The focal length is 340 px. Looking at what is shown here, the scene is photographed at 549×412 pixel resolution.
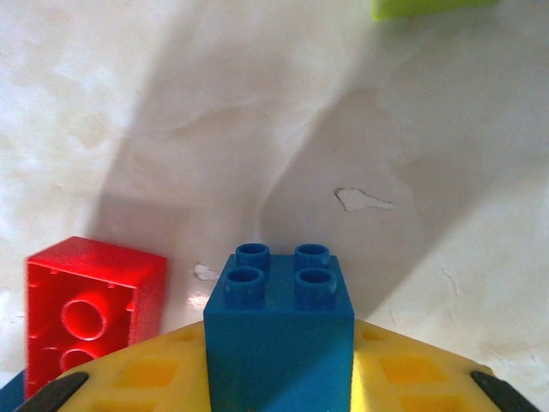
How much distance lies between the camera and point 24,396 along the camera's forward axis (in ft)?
0.349

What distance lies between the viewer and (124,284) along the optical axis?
3.42 inches

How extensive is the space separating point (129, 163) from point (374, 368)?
0.283 feet

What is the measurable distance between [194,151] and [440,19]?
74 millimetres

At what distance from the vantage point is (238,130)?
3.80 inches

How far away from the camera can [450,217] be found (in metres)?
0.096

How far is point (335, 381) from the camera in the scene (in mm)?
73

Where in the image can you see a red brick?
[90,309]

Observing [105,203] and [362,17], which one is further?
[105,203]

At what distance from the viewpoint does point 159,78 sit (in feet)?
0.312

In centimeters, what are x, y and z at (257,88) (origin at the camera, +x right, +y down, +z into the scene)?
(-0.5, -3.3, 9.3)

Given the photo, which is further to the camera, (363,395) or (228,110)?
(228,110)

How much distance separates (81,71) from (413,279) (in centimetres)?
11.6

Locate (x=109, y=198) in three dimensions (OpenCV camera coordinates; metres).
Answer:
(-0.052, -0.003, 0.106)

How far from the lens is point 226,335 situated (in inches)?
2.85

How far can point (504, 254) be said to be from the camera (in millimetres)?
97

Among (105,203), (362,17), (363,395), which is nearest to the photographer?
(363,395)

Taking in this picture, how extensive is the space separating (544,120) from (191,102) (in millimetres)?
95

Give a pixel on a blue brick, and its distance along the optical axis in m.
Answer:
(280, 321), 0.071 m
